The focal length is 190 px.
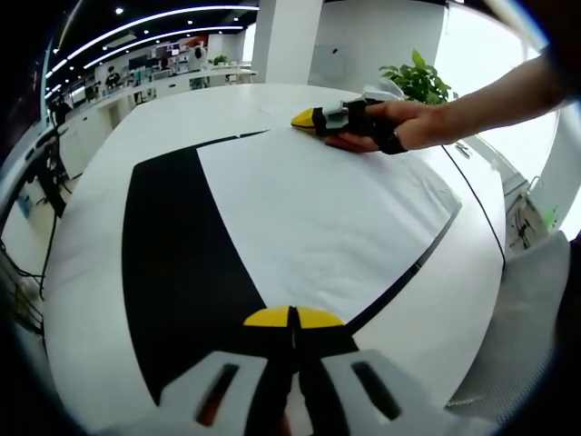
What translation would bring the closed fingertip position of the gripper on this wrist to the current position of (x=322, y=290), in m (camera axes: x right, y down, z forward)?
(0.019, -0.005, 0.019)

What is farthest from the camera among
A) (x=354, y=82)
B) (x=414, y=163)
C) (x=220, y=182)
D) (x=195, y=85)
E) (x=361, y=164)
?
(x=195, y=85)

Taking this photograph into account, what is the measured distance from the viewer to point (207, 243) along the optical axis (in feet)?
0.49

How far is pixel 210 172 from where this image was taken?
0.22m

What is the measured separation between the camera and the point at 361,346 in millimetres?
108

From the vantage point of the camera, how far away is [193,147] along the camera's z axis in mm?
263

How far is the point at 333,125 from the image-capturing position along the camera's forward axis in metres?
0.27

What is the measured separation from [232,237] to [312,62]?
3916 millimetres

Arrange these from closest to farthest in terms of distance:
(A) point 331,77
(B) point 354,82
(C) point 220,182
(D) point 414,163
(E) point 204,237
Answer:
(E) point 204,237
(C) point 220,182
(D) point 414,163
(B) point 354,82
(A) point 331,77

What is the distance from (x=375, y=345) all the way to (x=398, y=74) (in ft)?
3.40

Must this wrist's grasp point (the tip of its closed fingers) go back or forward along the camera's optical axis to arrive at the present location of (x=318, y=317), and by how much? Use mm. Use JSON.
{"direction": "back", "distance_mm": 22}

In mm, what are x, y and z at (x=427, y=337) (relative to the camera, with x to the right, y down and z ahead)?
(116, 103, 109)

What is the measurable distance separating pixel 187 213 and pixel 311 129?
24.5 centimetres

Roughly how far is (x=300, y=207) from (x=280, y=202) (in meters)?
0.02

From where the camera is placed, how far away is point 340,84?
253.9 cm

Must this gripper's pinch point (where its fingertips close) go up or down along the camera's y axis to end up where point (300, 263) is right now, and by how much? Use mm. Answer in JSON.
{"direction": "up", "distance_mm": 22}

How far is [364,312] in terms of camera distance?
0.13 metres

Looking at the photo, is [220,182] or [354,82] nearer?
[220,182]

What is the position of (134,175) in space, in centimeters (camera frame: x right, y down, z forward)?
(-23.0, -6.1, 20.3)

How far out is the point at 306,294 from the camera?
0.428 ft

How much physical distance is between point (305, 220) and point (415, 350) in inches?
6.16

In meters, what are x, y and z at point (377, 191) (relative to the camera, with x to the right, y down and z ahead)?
(0.106, -0.033, 0.222)

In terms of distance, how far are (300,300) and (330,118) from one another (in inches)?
10.32

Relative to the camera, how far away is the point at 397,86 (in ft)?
0.74

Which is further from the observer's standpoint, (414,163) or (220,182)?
(414,163)

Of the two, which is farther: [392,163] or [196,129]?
[196,129]

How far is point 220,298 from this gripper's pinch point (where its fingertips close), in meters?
0.06
